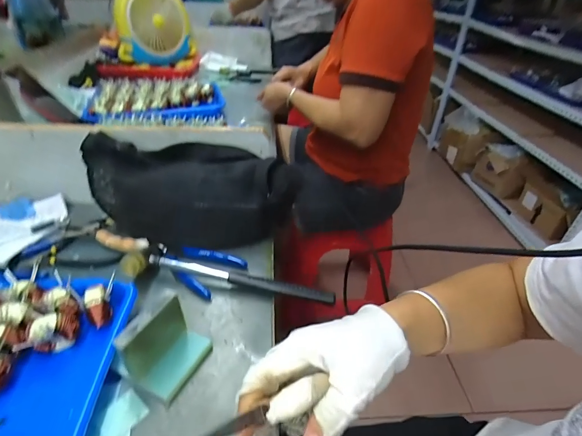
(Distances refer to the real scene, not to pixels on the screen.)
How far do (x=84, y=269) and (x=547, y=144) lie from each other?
2.09 metres

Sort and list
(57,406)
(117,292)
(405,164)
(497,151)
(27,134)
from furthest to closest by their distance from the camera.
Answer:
(497,151) → (405,164) → (27,134) → (117,292) → (57,406)

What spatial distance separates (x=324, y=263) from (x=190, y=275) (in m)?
1.06

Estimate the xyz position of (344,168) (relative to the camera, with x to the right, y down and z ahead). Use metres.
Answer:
(0.139, -0.131, 0.878)

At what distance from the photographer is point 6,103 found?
0.53 meters

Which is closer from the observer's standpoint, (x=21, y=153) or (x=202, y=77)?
(x=21, y=153)

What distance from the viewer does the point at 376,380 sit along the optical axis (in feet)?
0.72

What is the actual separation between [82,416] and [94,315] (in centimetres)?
9.1

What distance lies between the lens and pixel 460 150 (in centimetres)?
196.2

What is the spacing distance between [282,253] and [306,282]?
0.18 m

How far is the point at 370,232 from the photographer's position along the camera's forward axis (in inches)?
39.05

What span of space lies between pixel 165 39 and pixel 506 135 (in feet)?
5.97

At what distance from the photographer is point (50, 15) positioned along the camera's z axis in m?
1.12

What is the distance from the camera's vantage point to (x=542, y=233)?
1.65 m

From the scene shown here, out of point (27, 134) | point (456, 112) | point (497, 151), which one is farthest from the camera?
point (456, 112)

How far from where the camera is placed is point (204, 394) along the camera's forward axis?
301 mm

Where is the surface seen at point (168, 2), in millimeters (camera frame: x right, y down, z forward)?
(-468, -825, 1277)

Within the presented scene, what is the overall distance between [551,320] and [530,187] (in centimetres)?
173.6

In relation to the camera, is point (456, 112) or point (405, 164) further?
point (456, 112)

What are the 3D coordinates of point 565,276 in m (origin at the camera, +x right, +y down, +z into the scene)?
(0.220, 0.046, 0.268)

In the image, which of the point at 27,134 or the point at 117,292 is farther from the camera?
the point at 27,134

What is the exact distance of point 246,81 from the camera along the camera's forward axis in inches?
47.31

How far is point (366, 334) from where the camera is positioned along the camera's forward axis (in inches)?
9.81
